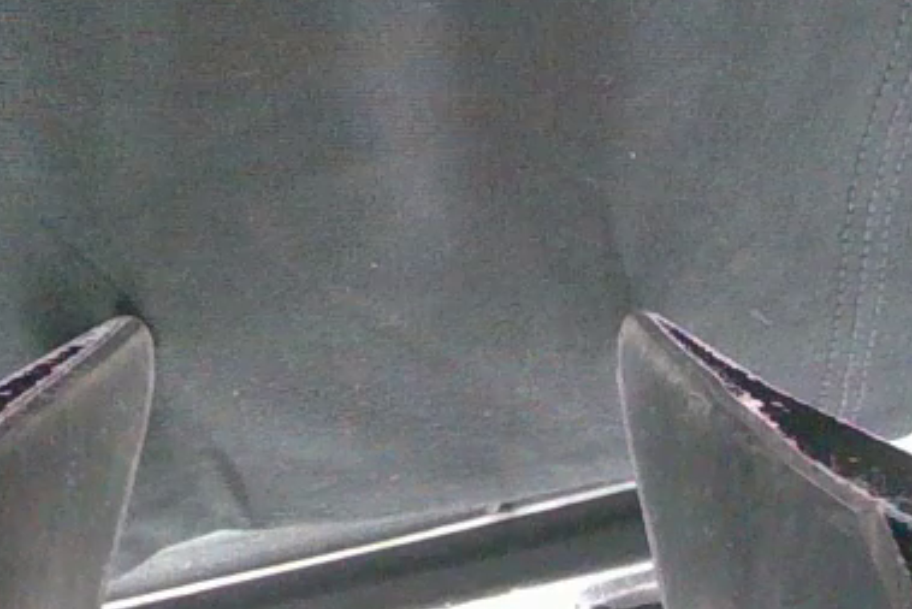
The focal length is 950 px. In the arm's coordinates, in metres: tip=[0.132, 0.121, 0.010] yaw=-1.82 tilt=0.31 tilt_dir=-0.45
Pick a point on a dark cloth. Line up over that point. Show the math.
Dark cloth: at (364, 3)
Spot straight below the gripper: (378, 311)
Error right in the image ≈ -0.002 m
Error up in the image ≈ 0.053 m
Image right, in the arm's axes = (cos(yaw), sin(yaw)) = (cos(-1.82), sin(-1.82)) = (-0.247, -0.969)
Image up, in the arm's axes = (-sin(yaw), cos(yaw)) = (0.969, -0.247)
Move = error right · image right + error up · image up = -0.002 · (-0.247, -0.969) + 0.053 · (0.969, -0.247) = (0.052, -0.011) m
New position = tip + move = (0.132, 0.121) + (0.052, -0.011) = (0.184, 0.110) m
Distance to move = √(0.052² + (-0.011)²) = 0.053 m
Lined up already (within 0.02 m)? 0.053 ≥ 0.02, so no
